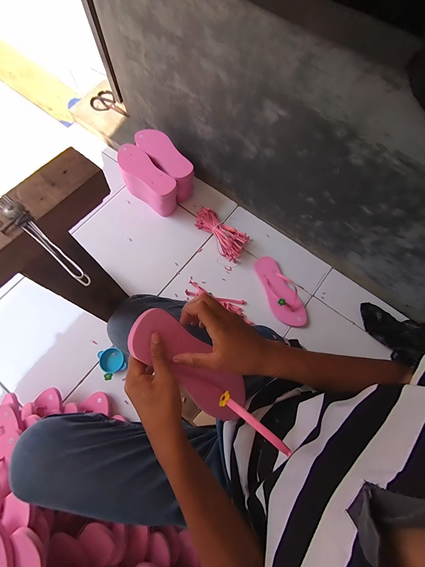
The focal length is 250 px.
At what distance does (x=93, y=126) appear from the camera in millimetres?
995

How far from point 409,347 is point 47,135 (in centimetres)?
155.5

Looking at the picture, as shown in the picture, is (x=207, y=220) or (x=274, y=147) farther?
(x=207, y=220)

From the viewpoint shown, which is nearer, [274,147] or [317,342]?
[274,147]

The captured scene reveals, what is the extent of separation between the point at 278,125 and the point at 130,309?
53.6cm

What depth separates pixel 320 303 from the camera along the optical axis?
80.1 centimetres

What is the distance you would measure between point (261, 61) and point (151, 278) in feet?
1.997

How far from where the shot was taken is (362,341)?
757mm

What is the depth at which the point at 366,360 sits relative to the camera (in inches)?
15.54

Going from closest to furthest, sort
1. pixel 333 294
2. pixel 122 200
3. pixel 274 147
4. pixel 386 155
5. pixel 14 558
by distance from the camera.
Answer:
pixel 14 558 < pixel 386 155 < pixel 274 147 < pixel 333 294 < pixel 122 200

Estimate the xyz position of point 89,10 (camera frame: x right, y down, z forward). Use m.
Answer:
(-0.352, -0.782, 0.724)

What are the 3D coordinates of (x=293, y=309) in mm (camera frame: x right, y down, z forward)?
(246, 78, 769)

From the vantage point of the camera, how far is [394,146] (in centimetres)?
47.4

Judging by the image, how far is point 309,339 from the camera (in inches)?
29.98

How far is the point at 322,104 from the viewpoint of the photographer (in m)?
0.501

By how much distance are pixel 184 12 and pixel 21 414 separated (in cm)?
94.0

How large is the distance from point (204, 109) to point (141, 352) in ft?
2.242

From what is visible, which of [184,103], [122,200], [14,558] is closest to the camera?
[14,558]

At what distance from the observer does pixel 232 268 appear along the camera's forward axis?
84.3 cm

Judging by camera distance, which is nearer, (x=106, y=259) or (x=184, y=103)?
(x=184, y=103)

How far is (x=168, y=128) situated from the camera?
0.868m

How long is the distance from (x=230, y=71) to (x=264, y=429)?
0.708 meters

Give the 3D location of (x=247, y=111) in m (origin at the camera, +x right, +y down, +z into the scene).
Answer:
(0.085, -0.417, 0.612)
